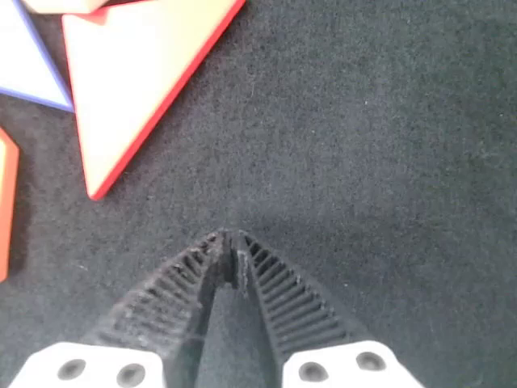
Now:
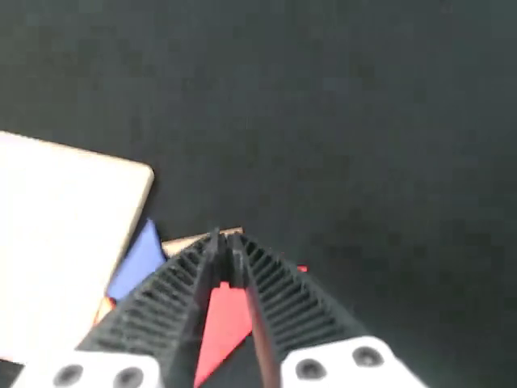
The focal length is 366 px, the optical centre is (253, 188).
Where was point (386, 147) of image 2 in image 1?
out of view
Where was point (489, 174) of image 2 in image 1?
out of view
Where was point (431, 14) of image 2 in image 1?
out of view
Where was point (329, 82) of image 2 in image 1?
out of view
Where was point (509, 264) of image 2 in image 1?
out of view
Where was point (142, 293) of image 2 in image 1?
on the gripper
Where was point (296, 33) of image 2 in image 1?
out of view
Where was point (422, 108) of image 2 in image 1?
out of view
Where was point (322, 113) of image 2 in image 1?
out of view
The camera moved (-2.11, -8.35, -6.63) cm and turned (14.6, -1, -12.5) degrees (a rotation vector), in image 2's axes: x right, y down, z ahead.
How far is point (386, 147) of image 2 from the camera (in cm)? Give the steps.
In image 1: out of view, so can't triangulate
Depth by eye ≈ 25.0 cm
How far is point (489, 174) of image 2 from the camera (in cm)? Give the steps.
In image 1: out of view, so can't triangulate
Depth by eye ≈ 24.5 cm
